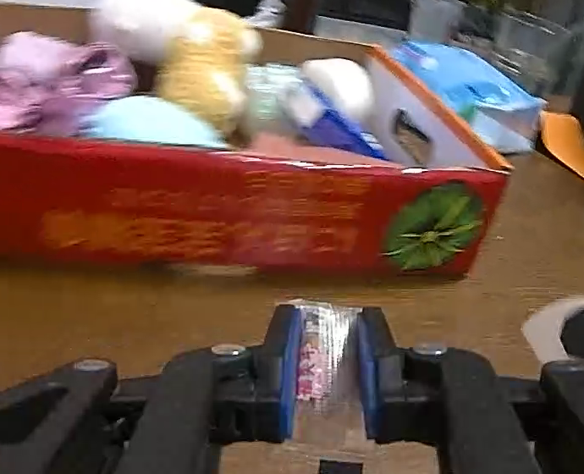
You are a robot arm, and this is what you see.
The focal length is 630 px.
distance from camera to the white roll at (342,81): 18.1 in
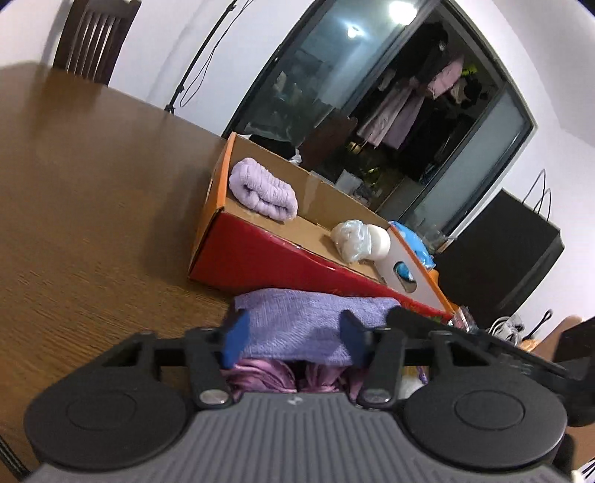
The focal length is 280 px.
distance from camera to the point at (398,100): 104.8 in
